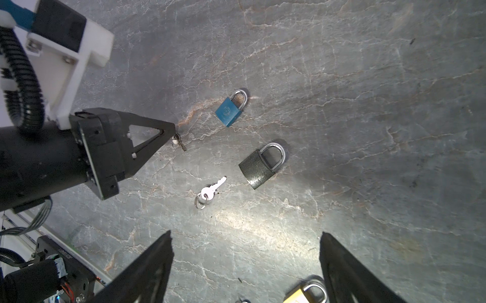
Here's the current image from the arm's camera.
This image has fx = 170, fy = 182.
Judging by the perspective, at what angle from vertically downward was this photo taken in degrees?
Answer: 23 deg.
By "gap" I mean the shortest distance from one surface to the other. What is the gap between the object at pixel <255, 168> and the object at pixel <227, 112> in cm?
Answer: 4.3 centimeters.
